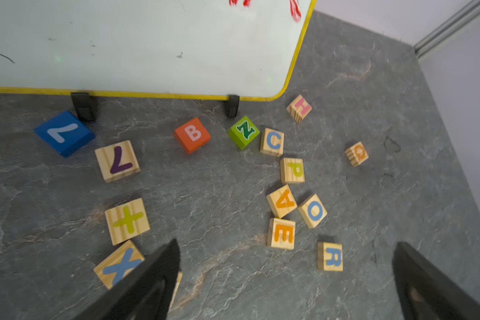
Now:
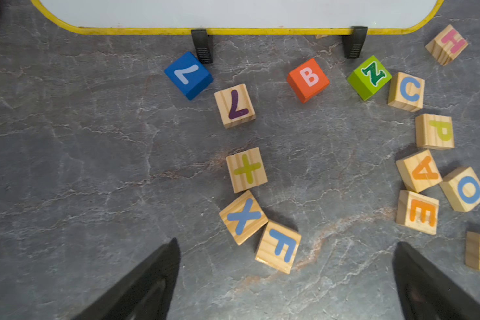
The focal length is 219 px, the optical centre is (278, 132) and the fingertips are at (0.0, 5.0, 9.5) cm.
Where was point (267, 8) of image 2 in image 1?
[153, 78]
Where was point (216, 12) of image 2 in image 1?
[102, 79]
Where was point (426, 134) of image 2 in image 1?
[285, 173]
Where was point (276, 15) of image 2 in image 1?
[162, 84]
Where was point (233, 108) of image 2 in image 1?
[116, 163]
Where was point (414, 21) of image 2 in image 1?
[273, 93]
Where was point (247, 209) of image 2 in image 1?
[126, 258]
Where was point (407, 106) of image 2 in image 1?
[272, 153]
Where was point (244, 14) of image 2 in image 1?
[130, 81]
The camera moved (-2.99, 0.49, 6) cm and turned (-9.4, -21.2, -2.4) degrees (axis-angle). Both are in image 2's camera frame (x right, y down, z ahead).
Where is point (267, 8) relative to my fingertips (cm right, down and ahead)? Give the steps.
In image 1: (153, 78)
Lens distortion: small, but non-square pixels can throw off triangulation
Depth by eye ≈ 19.7 cm
Right of the camera ≈ -1.0 cm
Down from the camera ≈ -10.4 cm
From the fingertips = (right, down, depth) − fingertips = (-1.0, -10.4, 19.7) − (0.0, 5.0, 9.5) = (-1.0, -15.4, 10.2) cm
Is that point where the fingertips would close? no
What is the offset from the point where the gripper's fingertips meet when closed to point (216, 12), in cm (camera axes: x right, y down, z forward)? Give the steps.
In image 1: (102, 79)
Lens distortion: small, but non-square pixels can throw off triangulation
Depth by eye ≈ 19.3 cm
Right of the camera ≈ -5.4 cm
Down from the camera ≈ -9.9 cm
From the fingertips = (right, down, depth) − fingertips = (-5.4, -9.9, 19.3) − (0.0, 5.0, 9.5) = (-5.4, -14.9, 9.8) cm
Is that point where the fingertips would close? no
